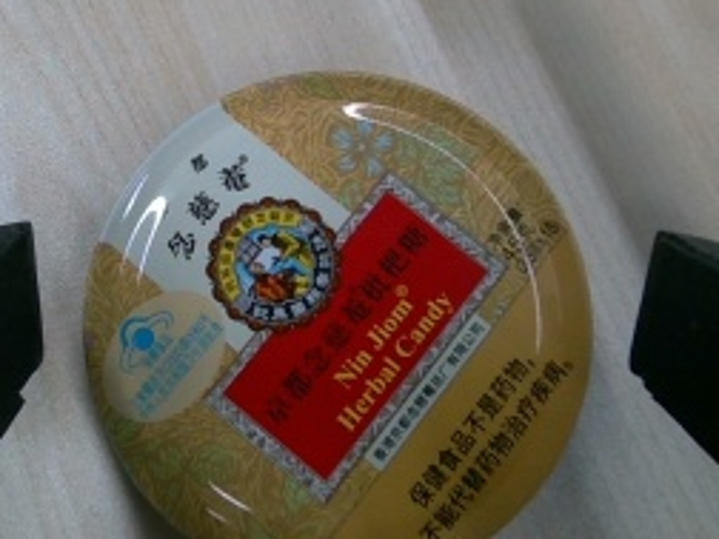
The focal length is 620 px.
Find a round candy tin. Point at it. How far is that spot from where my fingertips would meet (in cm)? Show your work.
Where the fingertips would meet: pixel (322, 235), depth ≈ 11.2 cm
Round candy tin: pixel (338, 303), depth ≈ 8.5 cm
Ahead = object depth - fingertip depth = 8.5 - 11.2 = -2.7 cm
Right of the fingertips ≈ 0.0 cm
Down from the fingertips ≈ 0.8 cm
Total distance = √(ahead² + right² + down²) = √((-2.7)² + 0.0² + 0.8²) = 2.8 cm
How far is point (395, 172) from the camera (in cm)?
8.8
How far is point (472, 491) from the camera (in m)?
0.082
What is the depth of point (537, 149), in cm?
11.2
